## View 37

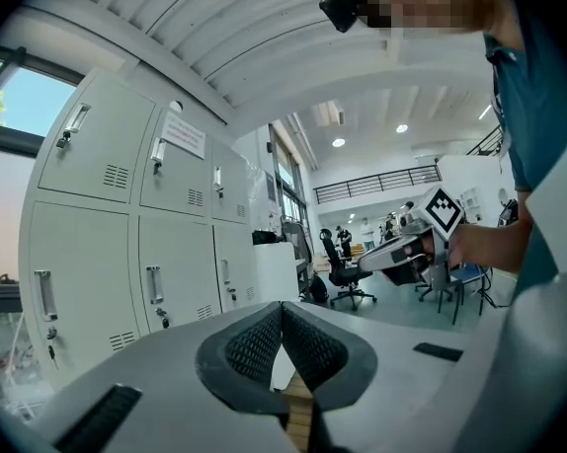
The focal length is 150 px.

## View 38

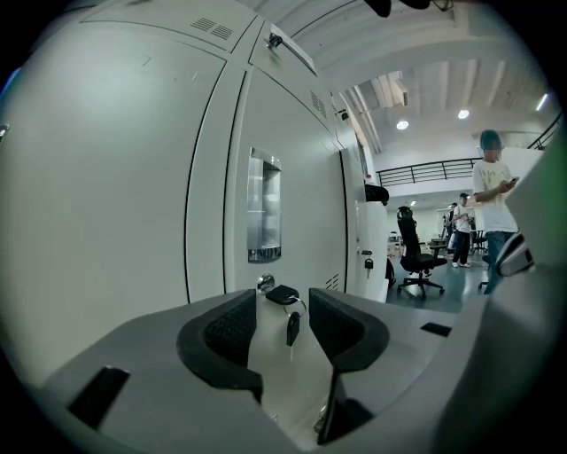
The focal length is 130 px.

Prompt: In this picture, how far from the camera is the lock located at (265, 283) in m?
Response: Around 0.13 metres.

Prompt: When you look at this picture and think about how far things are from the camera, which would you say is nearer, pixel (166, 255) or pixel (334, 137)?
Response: Pixel (166, 255).

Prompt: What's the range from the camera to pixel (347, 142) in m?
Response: Around 0.42 metres.

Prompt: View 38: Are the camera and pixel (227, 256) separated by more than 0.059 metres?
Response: Yes.

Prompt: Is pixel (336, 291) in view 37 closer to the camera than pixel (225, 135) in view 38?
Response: No.

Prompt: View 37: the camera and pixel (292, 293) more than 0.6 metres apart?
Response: Yes.

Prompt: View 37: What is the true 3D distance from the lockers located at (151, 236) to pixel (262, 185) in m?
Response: Around 1.08 metres.

